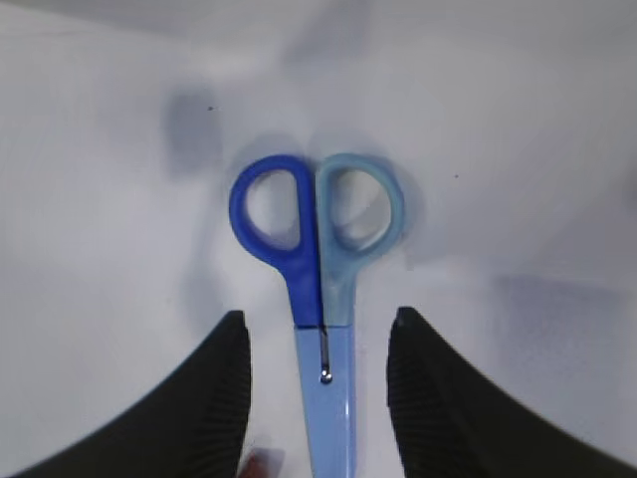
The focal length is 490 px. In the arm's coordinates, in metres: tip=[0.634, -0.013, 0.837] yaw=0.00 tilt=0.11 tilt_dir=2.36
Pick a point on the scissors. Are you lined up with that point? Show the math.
Scissors: pixel (316, 289)
Going straight down, the gripper lands at: (321, 268)
Offset right in the picture: about -0.002 m
Offset up in the picture: about -0.007 m
Picture right, in the arm's axes = (cos(yaw), sin(yaw)) = (cos(0.00), sin(0.00)) = (1.000, 0.000)
Picture up, in the arm's axes = (-sin(yaw), cos(yaw)) = (0.000, 1.000)
Move = offset right * picture right + offset up * picture up = -0.002 * (1.000, 0.000) + (-0.007) * (0.000, 1.000) = (-0.002, -0.007) m
Goal = tip + move = (0.634, -0.013) + (-0.002, -0.007) = (0.632, -0.020) m
Distance to move = sqrt((-0.002)^2 + (-0.007)^2) = 0.007 m
Lined up (within 0.02 m)? 0.007 < 0.02, so yes
